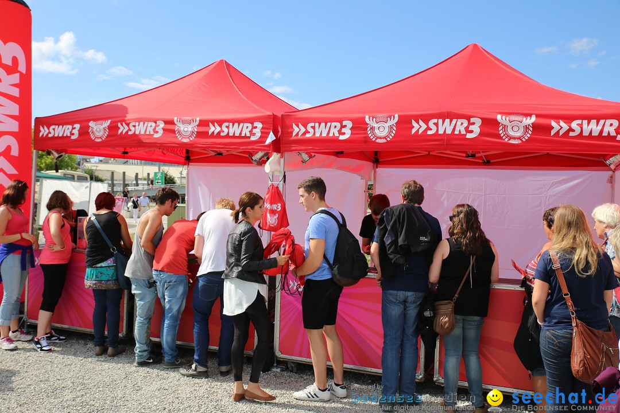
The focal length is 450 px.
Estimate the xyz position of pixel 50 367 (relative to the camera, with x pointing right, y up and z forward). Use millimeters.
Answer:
(-2171, -1354, 3748)

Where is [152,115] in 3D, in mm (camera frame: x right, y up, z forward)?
(-1523, 885, 4324)

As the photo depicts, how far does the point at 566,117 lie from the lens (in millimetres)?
3230

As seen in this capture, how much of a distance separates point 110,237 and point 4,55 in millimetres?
2486

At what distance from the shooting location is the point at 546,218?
9.55ft

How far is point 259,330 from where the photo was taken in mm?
3090

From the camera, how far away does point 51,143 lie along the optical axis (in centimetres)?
464

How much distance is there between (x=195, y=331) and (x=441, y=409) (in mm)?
1985

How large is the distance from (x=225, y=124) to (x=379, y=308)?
206 centimetres

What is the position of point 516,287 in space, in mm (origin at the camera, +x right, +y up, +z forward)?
(1485, -583, 3211)

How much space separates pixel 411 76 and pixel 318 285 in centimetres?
263

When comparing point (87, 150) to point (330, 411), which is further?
point (87, 150)

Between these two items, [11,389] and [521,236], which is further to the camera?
[521,236]

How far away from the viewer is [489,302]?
3.29 m

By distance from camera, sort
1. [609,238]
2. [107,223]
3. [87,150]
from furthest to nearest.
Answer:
1. [87,150]
2. [107,223]
3. [609,238]

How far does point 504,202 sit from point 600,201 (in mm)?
1062

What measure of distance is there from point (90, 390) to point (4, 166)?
276cm

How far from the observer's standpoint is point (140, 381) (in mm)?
3535

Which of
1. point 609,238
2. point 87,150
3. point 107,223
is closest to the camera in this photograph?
point 609,238

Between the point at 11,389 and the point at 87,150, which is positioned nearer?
the point at 11,389

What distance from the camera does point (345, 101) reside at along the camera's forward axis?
4.08 m

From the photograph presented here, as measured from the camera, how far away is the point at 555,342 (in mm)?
2533

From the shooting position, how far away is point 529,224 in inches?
227
